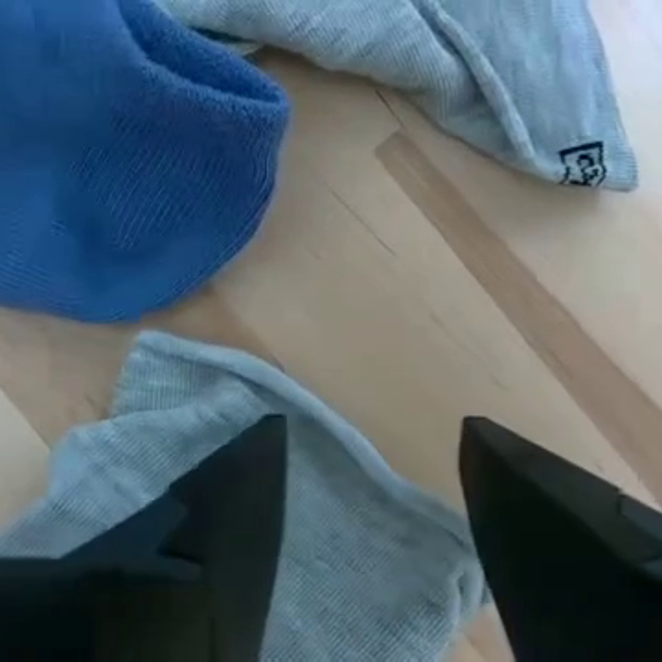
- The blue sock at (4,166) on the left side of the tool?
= Yes.
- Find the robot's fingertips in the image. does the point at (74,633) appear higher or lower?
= Lower.
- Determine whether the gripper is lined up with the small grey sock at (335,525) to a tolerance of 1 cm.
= No.
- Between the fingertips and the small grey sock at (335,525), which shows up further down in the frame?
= The small grey sock at (335,525).
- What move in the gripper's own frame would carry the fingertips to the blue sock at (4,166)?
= Left 6.3 cm, up 4.8 cm and forward 0.6 cm.
